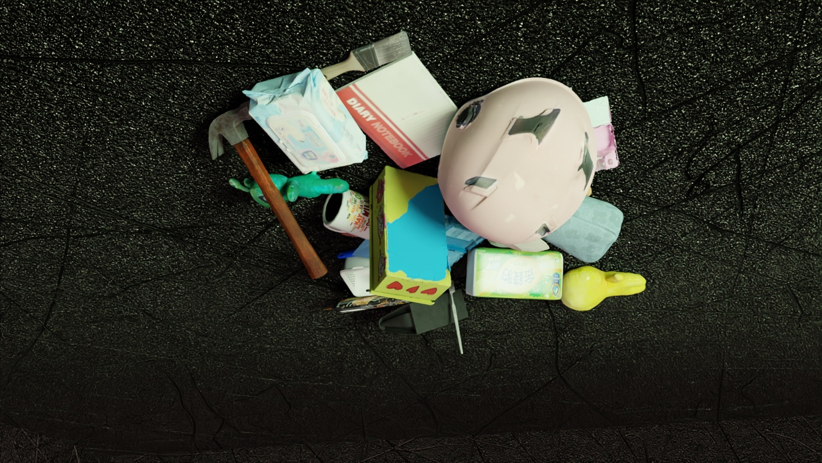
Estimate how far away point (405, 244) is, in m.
0.970
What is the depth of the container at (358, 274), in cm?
131.6
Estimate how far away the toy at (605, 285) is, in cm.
135.6
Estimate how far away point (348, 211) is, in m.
1.052
